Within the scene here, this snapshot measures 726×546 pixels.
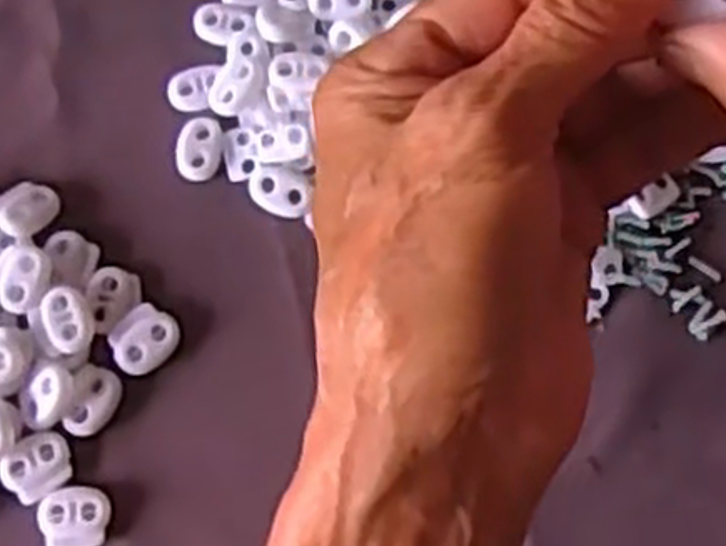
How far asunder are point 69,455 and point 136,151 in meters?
0.104

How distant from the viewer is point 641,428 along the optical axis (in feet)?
1.308

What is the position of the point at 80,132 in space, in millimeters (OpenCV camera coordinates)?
(-99, -49, 424)

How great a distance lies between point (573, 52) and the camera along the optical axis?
8.76 inches

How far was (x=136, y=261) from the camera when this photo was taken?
41.3 cm

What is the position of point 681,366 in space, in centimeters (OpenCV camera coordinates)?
(10.3, 3.0, 40.2)

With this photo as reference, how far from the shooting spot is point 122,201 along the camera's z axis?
418mm

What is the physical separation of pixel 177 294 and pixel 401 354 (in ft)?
0.666

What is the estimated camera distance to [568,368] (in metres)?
0.242

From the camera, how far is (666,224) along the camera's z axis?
16.05 inches

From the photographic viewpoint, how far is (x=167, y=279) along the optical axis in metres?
0.413

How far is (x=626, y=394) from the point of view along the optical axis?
1.314 feet

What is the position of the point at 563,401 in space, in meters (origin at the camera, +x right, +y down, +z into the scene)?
(0.039, 0.024, 0.241)

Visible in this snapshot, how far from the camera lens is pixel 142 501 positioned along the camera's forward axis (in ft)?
1.302
